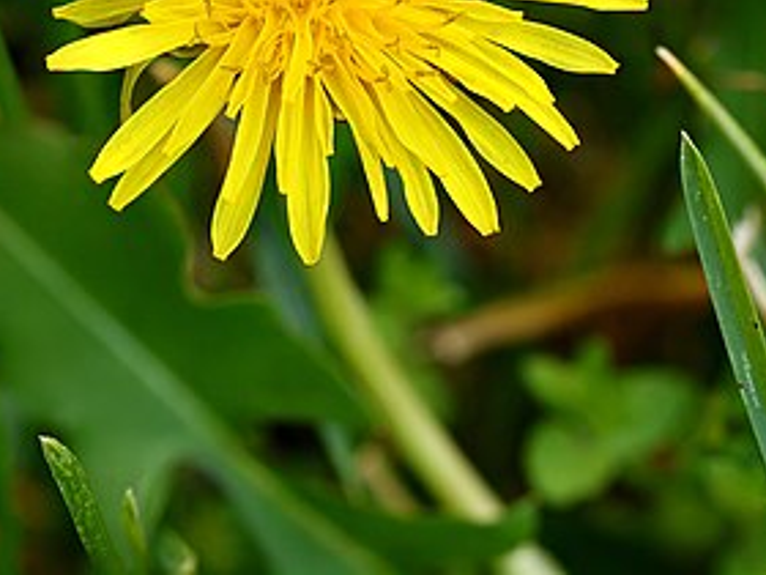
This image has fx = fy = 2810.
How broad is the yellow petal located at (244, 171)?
0.2 centimetres
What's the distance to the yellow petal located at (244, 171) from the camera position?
16.8 centimetres
